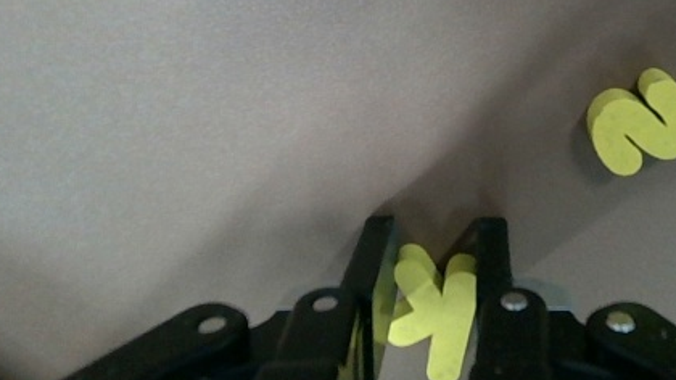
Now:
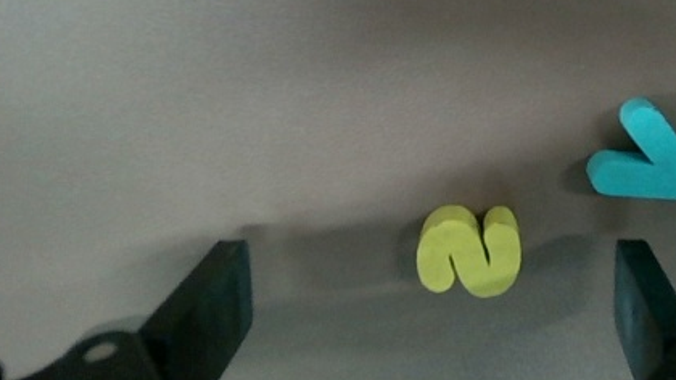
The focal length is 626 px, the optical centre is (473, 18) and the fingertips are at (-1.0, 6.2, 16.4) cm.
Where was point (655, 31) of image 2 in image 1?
out of view
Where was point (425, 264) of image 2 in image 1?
[608, 154]
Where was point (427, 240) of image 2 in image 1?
[598, 132]
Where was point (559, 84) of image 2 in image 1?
out of view
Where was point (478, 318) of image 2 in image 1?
out of view
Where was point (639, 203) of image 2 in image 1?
out of view
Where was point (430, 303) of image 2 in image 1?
[629, 190]
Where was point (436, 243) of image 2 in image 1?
[607, 130]
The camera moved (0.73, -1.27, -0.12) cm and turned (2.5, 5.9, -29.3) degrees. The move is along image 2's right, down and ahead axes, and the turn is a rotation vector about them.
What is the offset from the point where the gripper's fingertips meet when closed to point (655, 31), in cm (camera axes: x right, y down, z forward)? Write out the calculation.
Same point in image 1: out of view, so can't triangulate
Depth ≈ 14.5 cm
Right of the camera = (x - centre x) · depth / focal length = (655 - 473) · 14.5 / 626 = 4.2 cm
Down from the camera = (y - centre y) · depth / focal length = (31 - 18) · 14.5 / 626 = 0.3 cm
From the fingertips = (right, down, depth) - fingertips = (4.2, 0.3, 14.5) - (-1.0, 6.2, 16.4) = (5.2, -5.9, -1.9) cm
Between the fingers? no
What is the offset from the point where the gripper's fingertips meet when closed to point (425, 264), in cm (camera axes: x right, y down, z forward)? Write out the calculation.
Same point in image 1: (608, 154)
Lens distortion: small
Without the rotation = (608, 154) rotated by (-2.5, -5.9, 29.3) degrees = (456, 213)
Disparity in y = 213 - 264 = -51 px
Pixels from centre = 213 - 18 = 195 px
Depth = (focal length · move down - pixels from centre · move ahead) / disparity = (626 · (-1.27) - 195 · (-0.12)) / (-51) = (-795.02 - (-23.4)) / (-51) = -771.62 / (-51) = 15.1 cm
Right of the camera = (x - centre x) · depth / focal length = (425 - 473) · 15.1 / 626 = -1.2 cm
Down from the camera = (y - centre y) · depth / focal length = (264 - 18) · 15.1 / 626 = 5.9 cm
From the fingertips = (right, down, depth) - fingertips = (-1.2, 5.9, 15.1) - (-1.0, 6.2, 16.4) = (-0.2, -0.3, -1.3) cm
Between the fingers? yes
